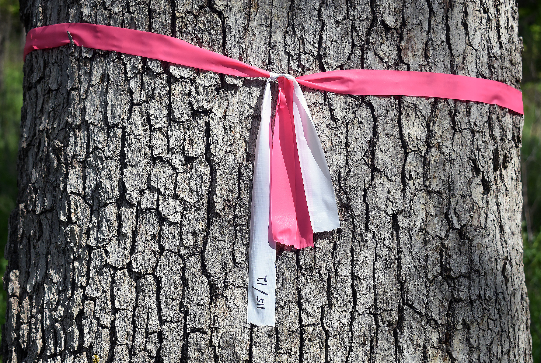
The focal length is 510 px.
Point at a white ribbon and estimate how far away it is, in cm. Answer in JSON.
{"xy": [263, 200], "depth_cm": 55.6}
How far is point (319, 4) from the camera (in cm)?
55.9
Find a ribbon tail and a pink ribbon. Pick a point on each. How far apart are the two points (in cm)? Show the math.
Ribbon tail: at (262, 228), depth ~ 55.4 cm
Pink ribbon: at (293, 140), depth ~ 57.8 cm
Offset across the image ~ 10.3 cm
Depth offset = 57.8 - 55.4 = 2.4 cm
Distance = sqrt(offset across the image**2 + depth offset**2) = sqrt(10.3**2 + 2.4**2) = 10.6 cm
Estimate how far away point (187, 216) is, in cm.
55.1
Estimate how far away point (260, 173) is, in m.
0.555
